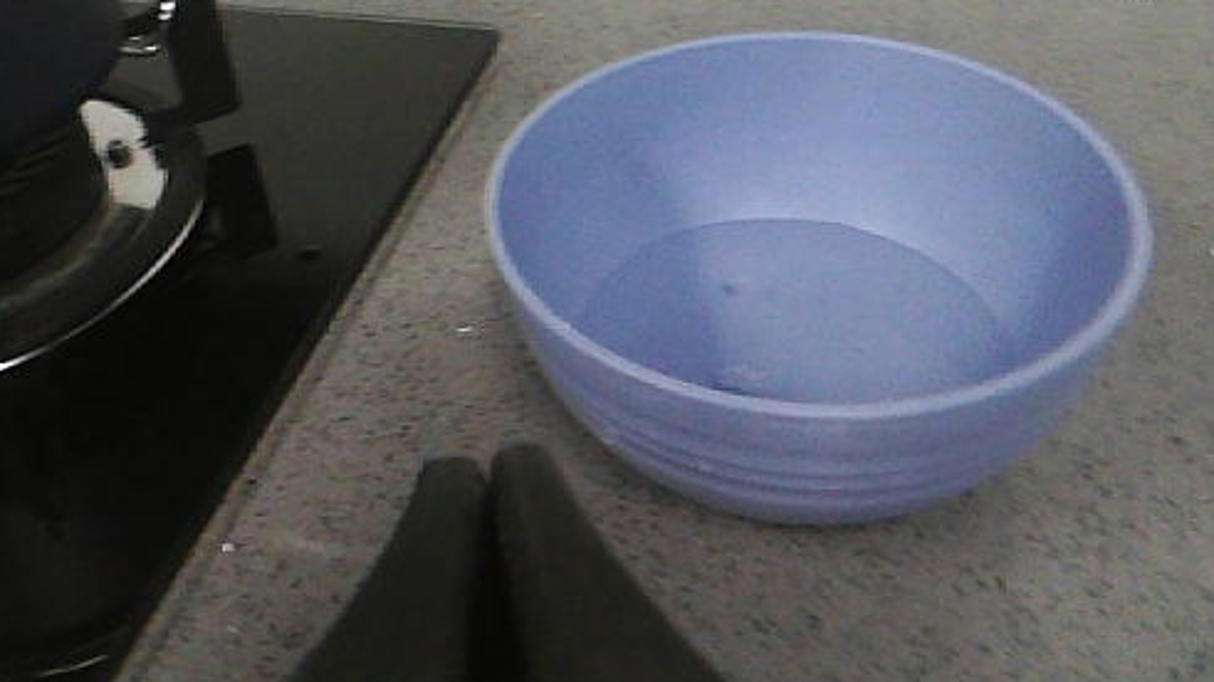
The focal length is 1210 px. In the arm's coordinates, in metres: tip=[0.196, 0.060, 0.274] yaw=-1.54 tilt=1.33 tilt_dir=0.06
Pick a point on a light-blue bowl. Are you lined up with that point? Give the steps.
Light-blue bowl: at (817, 270)
Going straight down, the gripper lands: below the picture
Error right in the picture ≈ 0.083 m
Error up in the picture ≈ 0.203 m
Picture right, in the arm's axes = (cos(yaw), sin(yaw)) = (cos(-1.54), sin(-1.54)) = (0.031, -1.000)
Picture up, in the arm's axes = (-sin(yaw), cos(yaw)) = (1.000, 0.031)
Move = error right · picture right + error up · picture up = 0.083 · (0.031, -1.000) + 0.203 · (1.000, 0.031) = (0.206, -0.077) m
New position = tip + move = (0.196, 0.060) + (0.206, -0.077) = (0.402, -0.017) m
Distance to move = √(0.206² + (-0.077)²) = 0.220 m
Lined up (within 0.02 m)? 0.220 ≥ 0.02, so no
